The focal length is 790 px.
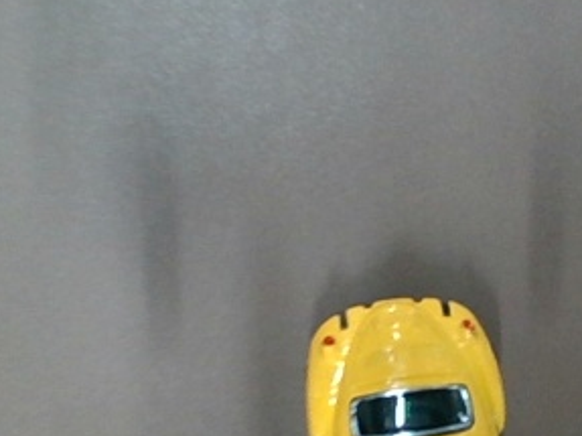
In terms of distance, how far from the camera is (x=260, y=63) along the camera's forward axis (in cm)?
19.6

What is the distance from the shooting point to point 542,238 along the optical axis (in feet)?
0.640

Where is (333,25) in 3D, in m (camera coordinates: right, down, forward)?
(0.011, -0.047, 0.194)

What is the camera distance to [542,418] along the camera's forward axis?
0.199 m

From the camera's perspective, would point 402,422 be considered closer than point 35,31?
Yes

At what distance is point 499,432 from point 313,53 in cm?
10.3

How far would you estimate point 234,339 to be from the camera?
0.661 ft

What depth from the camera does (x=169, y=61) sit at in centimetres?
19.7

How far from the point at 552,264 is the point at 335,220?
57mm

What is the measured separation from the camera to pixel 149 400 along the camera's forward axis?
0.669 feet

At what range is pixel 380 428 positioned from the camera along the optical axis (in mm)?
172

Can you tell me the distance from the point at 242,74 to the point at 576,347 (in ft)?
0.361

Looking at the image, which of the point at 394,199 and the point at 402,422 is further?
the point at 394,199

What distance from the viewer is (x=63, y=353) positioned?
204 mm

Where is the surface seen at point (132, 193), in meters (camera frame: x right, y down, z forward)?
(-0.038, -0.006, 0.200)

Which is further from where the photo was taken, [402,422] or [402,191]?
[402,191]

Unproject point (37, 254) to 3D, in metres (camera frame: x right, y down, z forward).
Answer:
(-0.062, 0.009, 0.203)

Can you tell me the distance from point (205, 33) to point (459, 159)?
0.069 m

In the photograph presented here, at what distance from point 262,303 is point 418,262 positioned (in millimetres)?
41

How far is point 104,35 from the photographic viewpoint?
198 millimetres

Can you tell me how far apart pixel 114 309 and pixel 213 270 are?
0.088ft
